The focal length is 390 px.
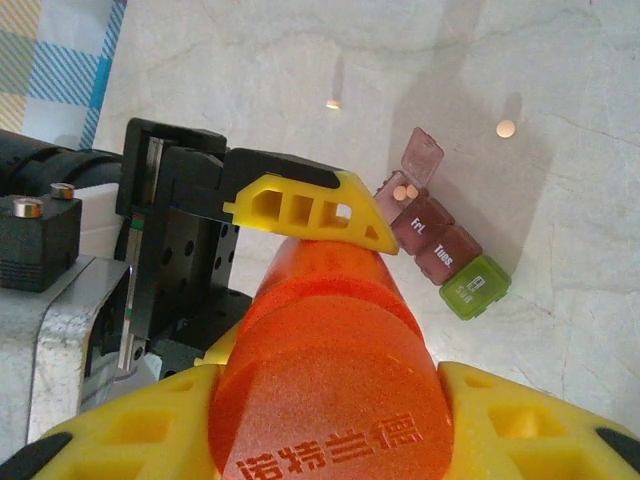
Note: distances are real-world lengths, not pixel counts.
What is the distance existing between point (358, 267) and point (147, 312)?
0.267 feet

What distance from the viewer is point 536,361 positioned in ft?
0.86

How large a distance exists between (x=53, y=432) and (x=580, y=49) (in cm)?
30.4

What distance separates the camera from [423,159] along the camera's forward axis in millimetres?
265

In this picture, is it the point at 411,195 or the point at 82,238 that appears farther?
the point at 411,195

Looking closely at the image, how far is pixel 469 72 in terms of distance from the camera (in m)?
0.28

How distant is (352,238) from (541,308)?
0.19 metres

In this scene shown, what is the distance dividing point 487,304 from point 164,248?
0.21 m

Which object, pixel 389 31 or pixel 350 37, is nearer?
pixel 389 31

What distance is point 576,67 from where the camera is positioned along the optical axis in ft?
0.78

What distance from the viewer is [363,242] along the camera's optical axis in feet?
0.46

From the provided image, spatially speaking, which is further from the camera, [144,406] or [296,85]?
[296,85]

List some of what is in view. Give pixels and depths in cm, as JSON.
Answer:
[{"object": "red-brown strip", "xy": [440, 240], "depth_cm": 27.4}, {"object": "lid", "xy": [422, 155], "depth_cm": 26.4}]

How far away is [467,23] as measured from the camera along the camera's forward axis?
0.895 feet

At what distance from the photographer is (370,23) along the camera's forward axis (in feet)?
1.04

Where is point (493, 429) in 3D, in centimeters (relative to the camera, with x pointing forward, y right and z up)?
(6.4, 2.9, -3.1)

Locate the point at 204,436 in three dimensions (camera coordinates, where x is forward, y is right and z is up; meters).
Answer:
(0.078, -0.022, -0.039)

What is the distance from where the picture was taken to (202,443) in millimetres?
78
